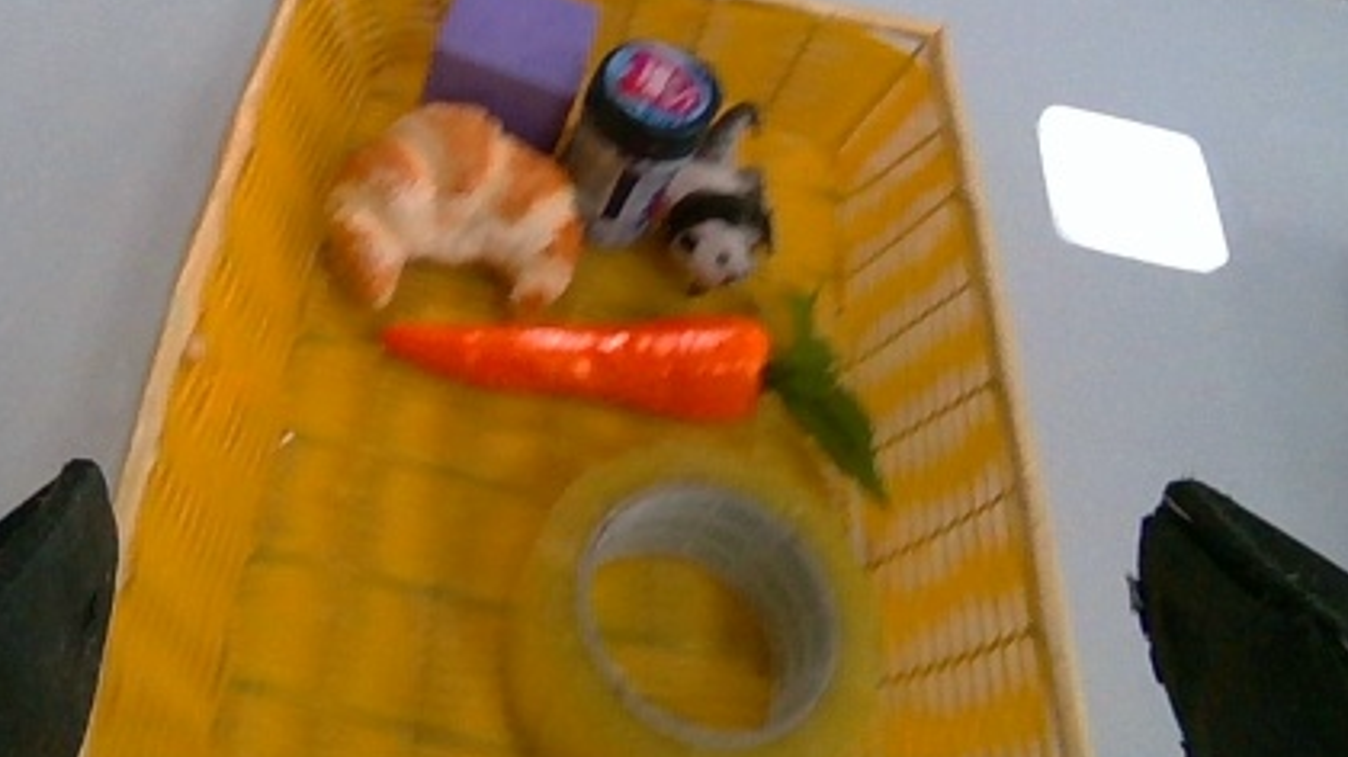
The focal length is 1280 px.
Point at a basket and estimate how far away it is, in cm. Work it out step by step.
Location: (332, 511)
Endpoints: (155, 357), (1046, 534)
Size in the image = sqrt((1046 - 155)**2 + (534 - 357)**2) = 908 px
Real size ~ 28.6 cm
Distance from the camera = focal length * real size / size in the image = 1280 * 28.6 / 908 = 40.3 cm
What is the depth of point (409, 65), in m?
0.553
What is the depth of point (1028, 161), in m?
0.630
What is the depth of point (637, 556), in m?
0.441
